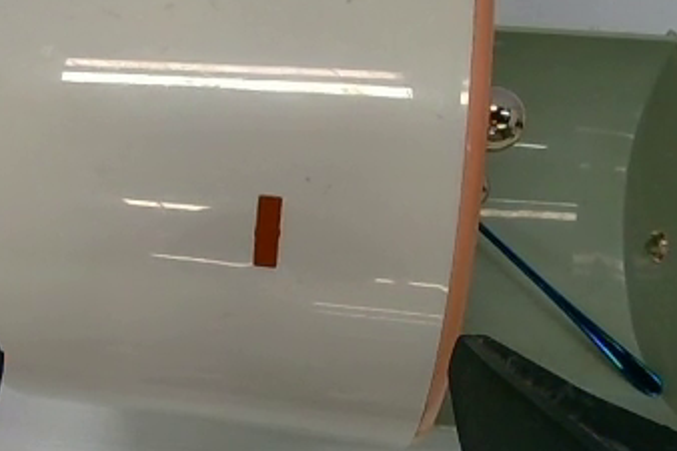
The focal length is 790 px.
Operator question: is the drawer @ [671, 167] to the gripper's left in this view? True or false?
false

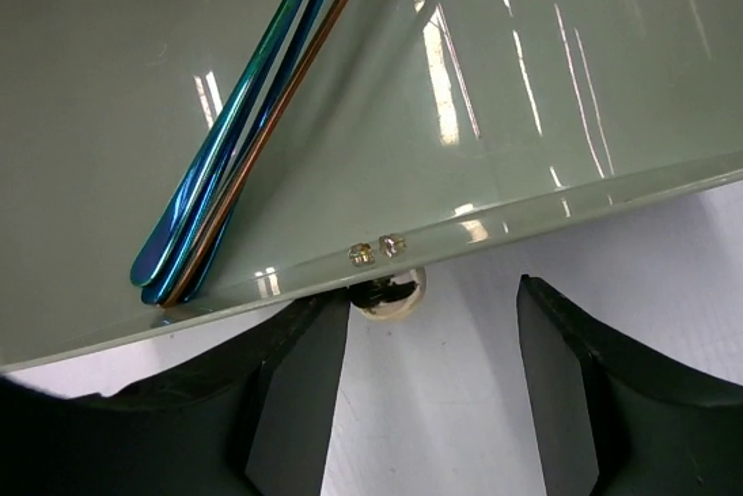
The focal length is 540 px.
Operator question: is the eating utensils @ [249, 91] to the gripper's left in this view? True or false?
true

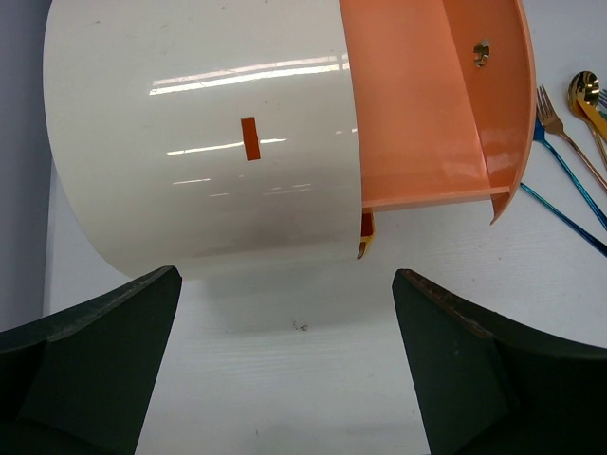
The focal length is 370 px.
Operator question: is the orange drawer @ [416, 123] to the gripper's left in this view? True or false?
false

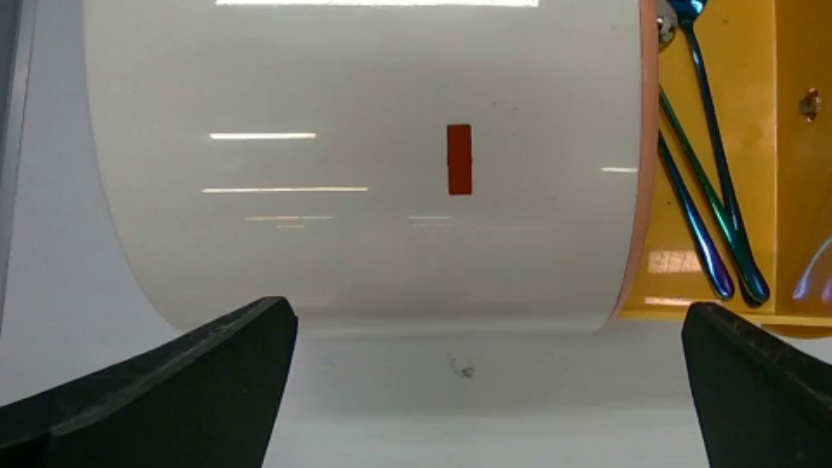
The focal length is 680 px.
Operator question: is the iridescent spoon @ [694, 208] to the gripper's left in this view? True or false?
false

